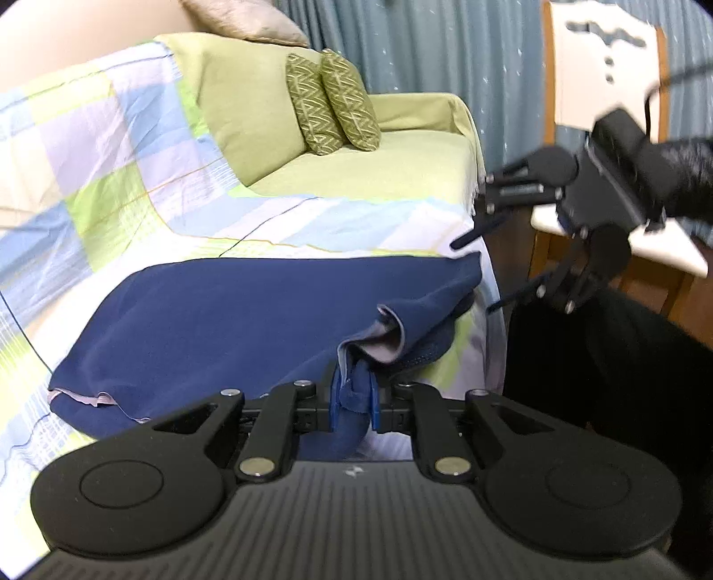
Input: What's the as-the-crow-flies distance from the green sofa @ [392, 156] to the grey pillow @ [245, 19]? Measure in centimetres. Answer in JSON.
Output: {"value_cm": 66.8}
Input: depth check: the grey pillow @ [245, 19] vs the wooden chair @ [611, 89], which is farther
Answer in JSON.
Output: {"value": "grey pillow"}
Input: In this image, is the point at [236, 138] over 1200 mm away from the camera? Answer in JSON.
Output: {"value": false}
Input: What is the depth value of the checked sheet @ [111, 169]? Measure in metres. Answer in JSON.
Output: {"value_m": 0.440}
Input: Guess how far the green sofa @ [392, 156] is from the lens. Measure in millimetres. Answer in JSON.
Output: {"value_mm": 928}
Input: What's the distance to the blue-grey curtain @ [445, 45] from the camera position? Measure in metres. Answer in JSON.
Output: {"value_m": 1.115}
